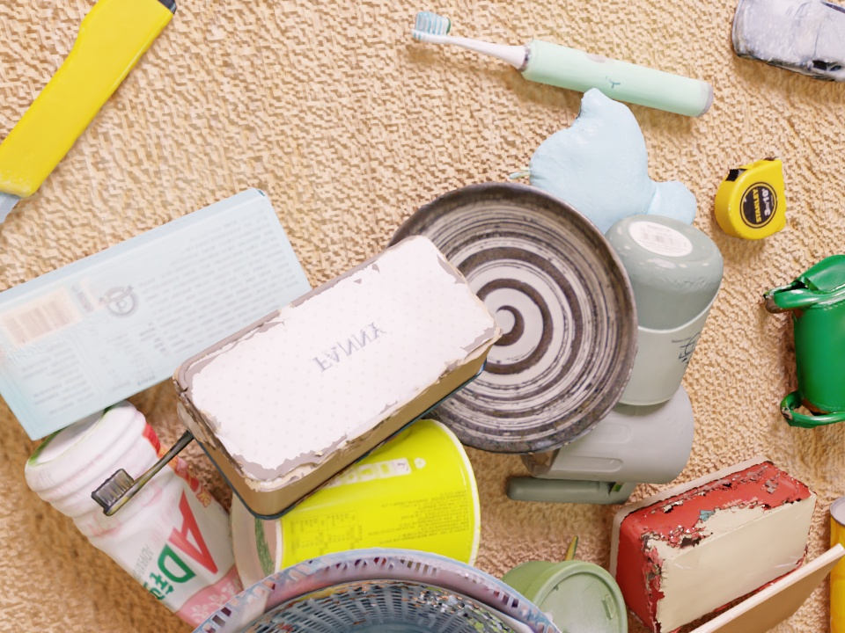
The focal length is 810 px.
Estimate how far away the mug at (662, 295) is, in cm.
54.9
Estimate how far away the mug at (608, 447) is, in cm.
59.4
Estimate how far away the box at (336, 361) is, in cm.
45.2
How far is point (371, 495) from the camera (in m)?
0.438
